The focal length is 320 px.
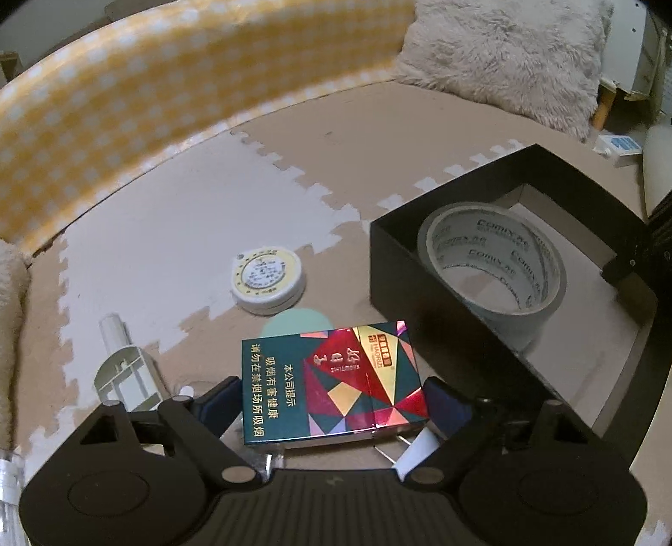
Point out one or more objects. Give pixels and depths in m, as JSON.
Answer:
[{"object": "yellow checked bolster", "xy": [163, 80], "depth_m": 0.297}, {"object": "black open box", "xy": [420, 269], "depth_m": 0.141}, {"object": "white plug", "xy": [415, 453], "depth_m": 0.125}, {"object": "colourful cigarette pack", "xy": [334, 380], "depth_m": 0.134}, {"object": "round white tape measure", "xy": [268, 280], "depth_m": 0.207}]

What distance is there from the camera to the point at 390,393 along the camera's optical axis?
0.130m

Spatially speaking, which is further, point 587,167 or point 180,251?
point 587,167

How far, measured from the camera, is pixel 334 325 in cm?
20.2

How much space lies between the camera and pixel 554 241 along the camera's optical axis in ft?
0.762

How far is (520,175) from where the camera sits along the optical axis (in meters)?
0.235

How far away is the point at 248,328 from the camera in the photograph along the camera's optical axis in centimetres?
20.6

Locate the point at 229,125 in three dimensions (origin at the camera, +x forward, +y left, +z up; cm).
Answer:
(41.4, 15.2, 21.8)

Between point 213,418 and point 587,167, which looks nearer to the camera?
point 213,418

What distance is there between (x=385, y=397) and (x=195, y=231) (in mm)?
231

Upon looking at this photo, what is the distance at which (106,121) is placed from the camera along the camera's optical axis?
284 millimetres

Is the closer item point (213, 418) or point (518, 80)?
point (213, 418)

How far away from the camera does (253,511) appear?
4.5 cm

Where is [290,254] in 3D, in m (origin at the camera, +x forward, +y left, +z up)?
(0.221, 0.031, 0.013)

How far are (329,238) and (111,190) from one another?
1.087 ft

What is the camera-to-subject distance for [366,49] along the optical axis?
44.5cm

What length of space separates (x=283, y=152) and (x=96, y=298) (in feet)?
0.831

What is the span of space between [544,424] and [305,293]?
0.567 feet
